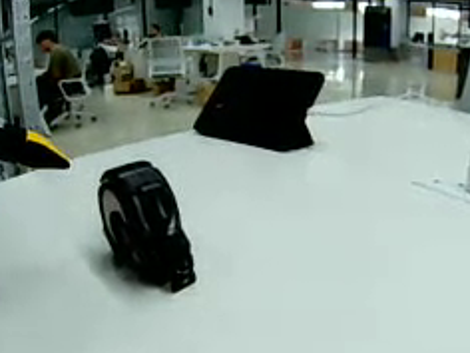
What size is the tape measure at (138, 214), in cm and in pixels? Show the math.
Physical size ≈ 9.9 cm
Edges: (123, 164), (161, 284)
Size in the image = sqrt((161 - 123)^2 + (284 - 164)^2) = 126 px
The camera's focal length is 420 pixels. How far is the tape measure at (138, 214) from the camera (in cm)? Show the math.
Distance from the camera = focal length * physical size / size in the image = 420 * 9.9 / 126 = 33.0 cm
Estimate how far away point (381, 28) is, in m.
4.96
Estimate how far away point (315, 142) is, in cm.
69.5
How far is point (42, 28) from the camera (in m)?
4.93
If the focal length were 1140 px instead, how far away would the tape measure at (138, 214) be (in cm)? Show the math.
Distance from the camera = focal length * physical size / size in the image = 1140 * 9.9 / 126 = 89.6 cm
